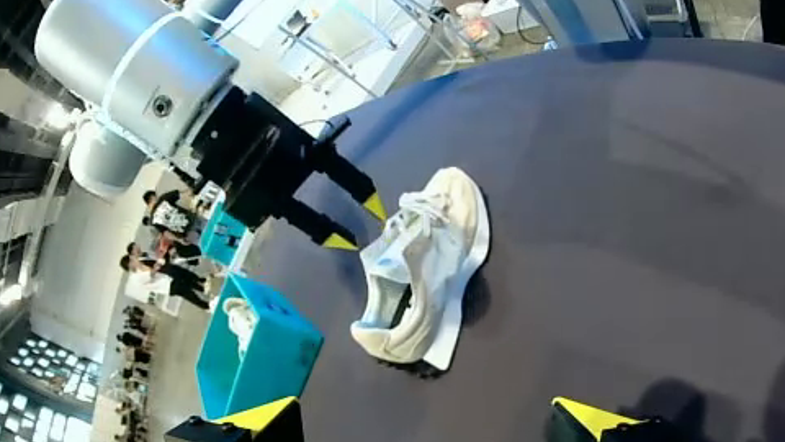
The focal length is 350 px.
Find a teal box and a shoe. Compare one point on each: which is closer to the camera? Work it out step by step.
Teal box: pixel (236, 383), depth ≈ 52.5 cm
Shoe: pixel (432, 248), depth ≈ 39.9 cm
Comparison: 39.9 < 52.5
Closer: shoe
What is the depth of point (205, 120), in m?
0.193
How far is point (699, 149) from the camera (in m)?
0.291
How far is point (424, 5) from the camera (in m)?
2.985
